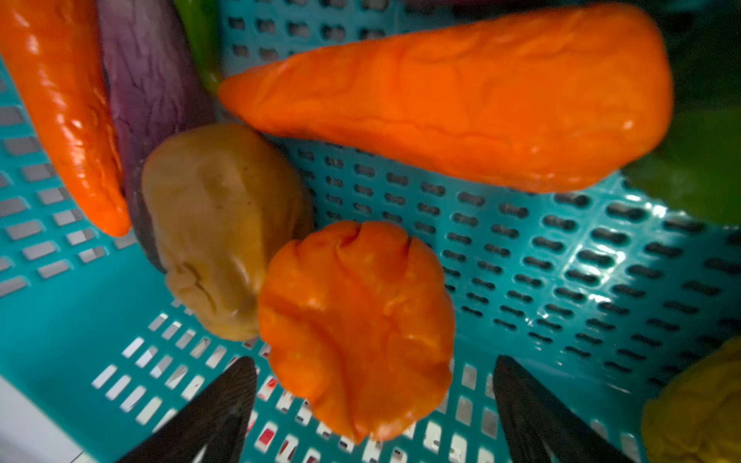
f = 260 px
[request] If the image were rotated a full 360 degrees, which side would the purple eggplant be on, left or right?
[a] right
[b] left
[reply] b
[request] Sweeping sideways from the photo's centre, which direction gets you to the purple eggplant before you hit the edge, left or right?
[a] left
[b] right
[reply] a
